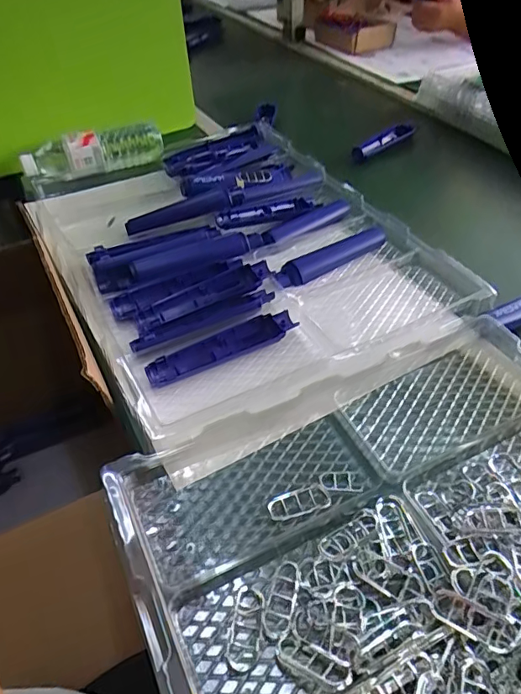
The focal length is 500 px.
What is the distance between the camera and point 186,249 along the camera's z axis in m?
0.631

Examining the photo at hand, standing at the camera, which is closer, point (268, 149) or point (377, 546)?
point (377, 546)

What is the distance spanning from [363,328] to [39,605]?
451 millimetres

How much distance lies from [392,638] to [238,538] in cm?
13.0

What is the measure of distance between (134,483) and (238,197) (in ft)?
1.459

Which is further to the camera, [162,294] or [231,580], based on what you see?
[162,294]

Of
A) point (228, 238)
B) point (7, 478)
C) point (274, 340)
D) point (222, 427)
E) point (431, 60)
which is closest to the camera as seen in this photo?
point (222, 427)

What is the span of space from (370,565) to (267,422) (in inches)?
5.80

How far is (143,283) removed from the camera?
59.2 centimetres

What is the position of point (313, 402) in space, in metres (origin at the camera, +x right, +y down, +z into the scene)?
(0.050, 0.053, 0.476)

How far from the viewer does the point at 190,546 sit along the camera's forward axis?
15.42 inches

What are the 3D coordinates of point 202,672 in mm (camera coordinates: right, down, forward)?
(-39, 216, 333)

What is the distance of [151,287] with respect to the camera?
58.9cm

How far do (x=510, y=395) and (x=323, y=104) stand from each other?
1044 mm

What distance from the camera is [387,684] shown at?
12.17 inches

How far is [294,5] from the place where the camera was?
4.660 feet

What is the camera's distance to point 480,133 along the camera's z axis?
3.196 ft

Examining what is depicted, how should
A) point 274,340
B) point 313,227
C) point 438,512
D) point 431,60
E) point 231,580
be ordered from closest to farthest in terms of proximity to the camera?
point 231,580
point 438,512
point 274,340
point 313,227
point 431,60

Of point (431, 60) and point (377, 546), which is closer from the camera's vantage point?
point (377, 546)

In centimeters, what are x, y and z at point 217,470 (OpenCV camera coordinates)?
(-3.8, 10.8, 44.1)

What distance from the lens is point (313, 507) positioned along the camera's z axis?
41.1 cm

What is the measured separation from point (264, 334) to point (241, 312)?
0.124 ft

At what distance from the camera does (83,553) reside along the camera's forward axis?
0.538 meters
